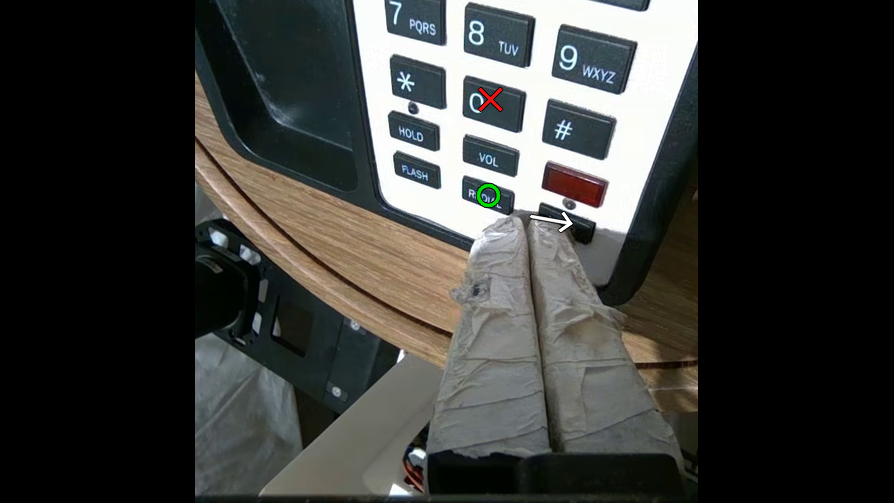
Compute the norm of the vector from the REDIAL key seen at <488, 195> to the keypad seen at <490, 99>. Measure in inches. Just about 1.1 in.
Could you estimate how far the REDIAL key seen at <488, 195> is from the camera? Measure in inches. That's 4.9 in.
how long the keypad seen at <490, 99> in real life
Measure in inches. It comes to about 0.6 in.
